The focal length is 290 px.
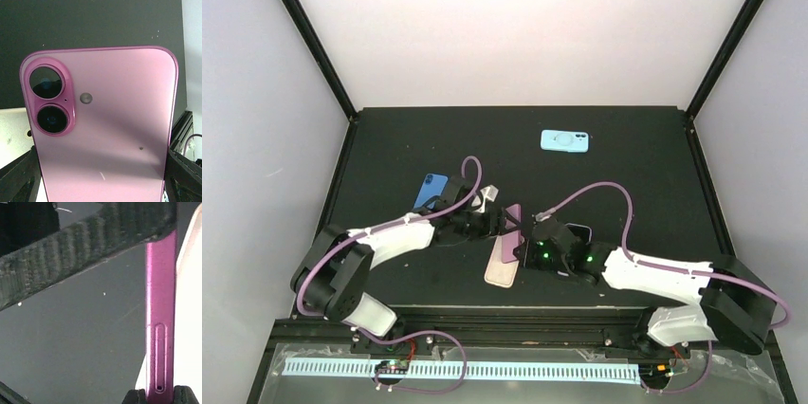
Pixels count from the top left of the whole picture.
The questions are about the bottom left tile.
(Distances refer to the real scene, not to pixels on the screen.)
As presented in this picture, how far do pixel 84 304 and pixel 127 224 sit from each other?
21.4 centimetres

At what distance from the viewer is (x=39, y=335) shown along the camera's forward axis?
0.341 meters

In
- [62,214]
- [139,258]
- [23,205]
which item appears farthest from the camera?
[62,214]

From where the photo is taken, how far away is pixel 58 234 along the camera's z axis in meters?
0.068

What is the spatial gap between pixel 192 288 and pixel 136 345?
0.224ft

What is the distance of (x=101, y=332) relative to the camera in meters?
0.259

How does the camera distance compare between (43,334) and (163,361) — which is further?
(43,334)

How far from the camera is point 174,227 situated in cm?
7.1

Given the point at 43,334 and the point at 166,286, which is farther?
the point at 43,334

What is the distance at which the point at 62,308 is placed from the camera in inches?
12.13

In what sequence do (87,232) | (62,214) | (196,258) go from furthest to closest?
(62,214), (196,258), (87,232)

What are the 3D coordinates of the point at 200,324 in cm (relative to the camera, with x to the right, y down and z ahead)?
(6.3, 1.4, 17.9)

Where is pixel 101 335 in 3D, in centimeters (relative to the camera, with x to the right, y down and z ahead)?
(0.1, 2.8, 25.9)

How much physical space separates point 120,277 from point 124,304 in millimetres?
23

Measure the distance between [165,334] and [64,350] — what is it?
233mm

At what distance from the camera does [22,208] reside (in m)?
0.141

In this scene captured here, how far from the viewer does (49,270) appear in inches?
2.71

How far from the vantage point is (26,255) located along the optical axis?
68 millimetres

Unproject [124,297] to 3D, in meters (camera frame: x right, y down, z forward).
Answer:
(0.020, -0.005, 0.238)

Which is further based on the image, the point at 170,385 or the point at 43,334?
the point at 43,334

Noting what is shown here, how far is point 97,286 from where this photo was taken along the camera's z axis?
0.267 meters

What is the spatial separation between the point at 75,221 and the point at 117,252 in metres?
0.238
